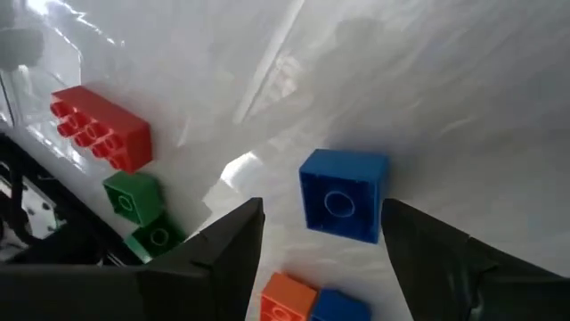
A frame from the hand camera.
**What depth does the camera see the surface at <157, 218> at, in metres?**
approximately 0.230 m

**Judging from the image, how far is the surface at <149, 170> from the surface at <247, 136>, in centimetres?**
approximately 10.5 cm

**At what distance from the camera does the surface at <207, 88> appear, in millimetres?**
approximately 153 mm

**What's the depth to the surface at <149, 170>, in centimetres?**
approximately 21.8 cm

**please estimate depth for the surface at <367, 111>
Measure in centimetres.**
approximately 12.0 cm

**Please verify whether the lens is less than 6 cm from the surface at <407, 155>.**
no

